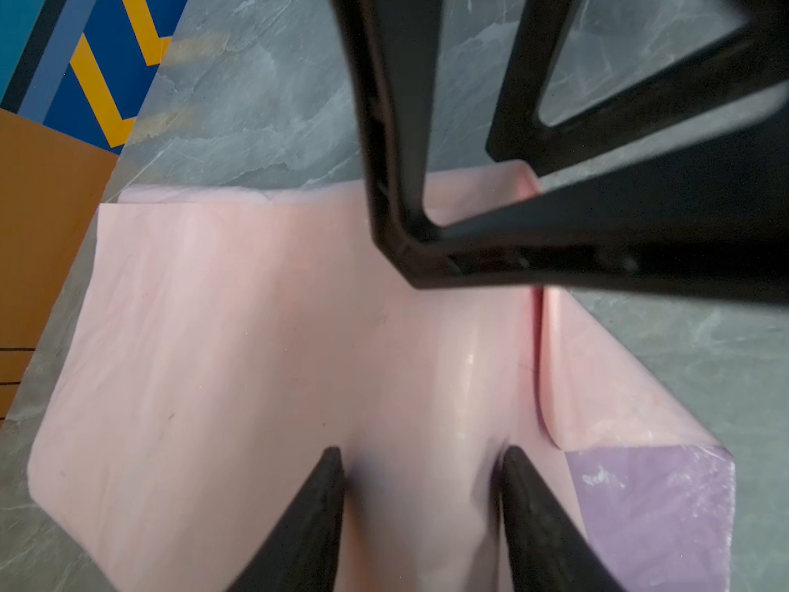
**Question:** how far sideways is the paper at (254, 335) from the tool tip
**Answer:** My estimate is 5.4 centimeters left.

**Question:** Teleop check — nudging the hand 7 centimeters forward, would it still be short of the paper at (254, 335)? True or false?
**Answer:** False.

